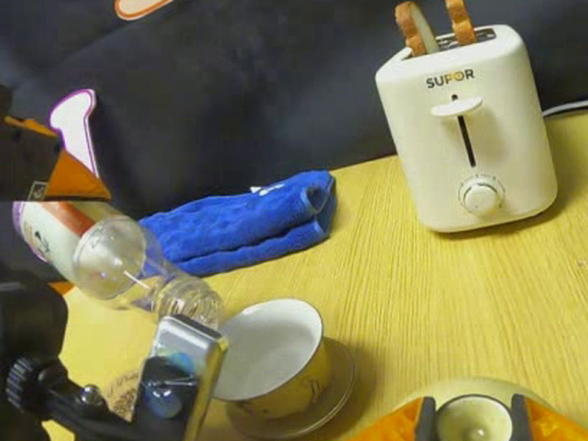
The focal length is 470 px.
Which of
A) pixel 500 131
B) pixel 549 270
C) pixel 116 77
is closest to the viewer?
pixel 549 270

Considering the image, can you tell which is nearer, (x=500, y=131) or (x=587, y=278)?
(x=587, y=278)

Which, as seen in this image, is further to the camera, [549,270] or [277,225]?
[277,225]

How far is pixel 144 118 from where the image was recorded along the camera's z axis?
0.710 metres

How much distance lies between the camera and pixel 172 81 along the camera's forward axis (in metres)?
0.663

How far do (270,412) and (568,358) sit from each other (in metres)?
0.169

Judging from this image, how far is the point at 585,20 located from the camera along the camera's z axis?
1.389 feet

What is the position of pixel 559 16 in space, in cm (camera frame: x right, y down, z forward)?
(29.6, -28.5, 43.6)

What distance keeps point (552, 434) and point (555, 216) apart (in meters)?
0.286

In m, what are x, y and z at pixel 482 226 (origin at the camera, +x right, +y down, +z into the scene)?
(0.152, 0.006, 0.353)

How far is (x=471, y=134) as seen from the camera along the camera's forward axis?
0.320m

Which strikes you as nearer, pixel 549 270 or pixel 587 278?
pixel 587 278

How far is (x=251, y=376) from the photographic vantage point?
0.798 ft

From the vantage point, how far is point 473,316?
0.281 meters

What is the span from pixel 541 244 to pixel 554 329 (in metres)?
0.104

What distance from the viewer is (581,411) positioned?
6.87 inches

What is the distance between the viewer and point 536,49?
47.0cm

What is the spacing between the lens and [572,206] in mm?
336

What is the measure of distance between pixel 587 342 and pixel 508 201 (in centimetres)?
15.8

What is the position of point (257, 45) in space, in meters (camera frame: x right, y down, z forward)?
(-0.067, -0.267, 0.603)

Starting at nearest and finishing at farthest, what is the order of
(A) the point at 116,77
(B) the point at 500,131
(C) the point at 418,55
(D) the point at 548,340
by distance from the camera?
(D) the point at 548,340 < (B) the point at 500,131 < (C) the point at 418,55 < (A) the point at 116,77

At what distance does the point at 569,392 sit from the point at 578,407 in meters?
0.012

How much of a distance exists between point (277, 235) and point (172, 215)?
9.96 inches
